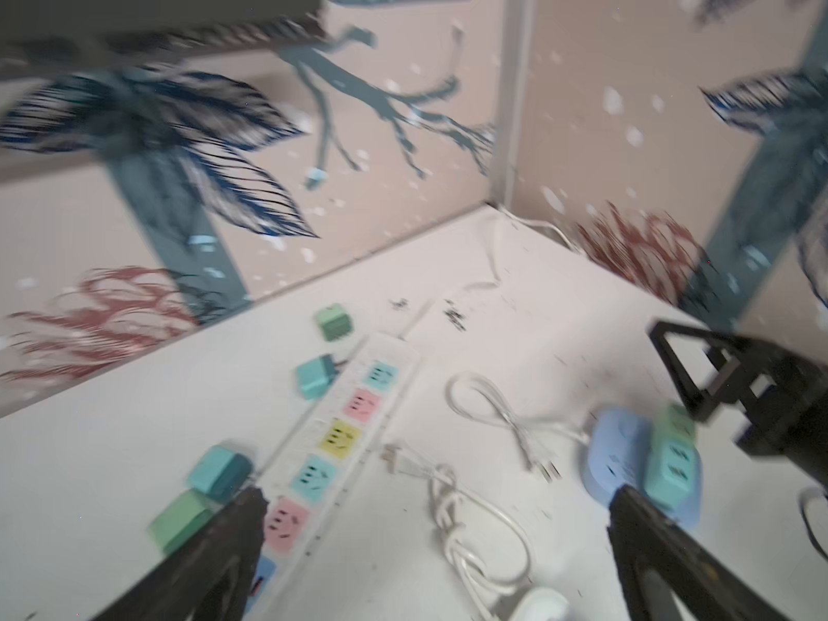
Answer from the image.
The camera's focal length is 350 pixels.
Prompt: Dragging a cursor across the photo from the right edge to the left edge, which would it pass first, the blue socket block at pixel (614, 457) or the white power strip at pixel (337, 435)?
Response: the blue socket block

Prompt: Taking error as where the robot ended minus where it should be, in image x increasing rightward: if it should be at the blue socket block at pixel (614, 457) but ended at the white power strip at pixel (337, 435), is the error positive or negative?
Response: negative

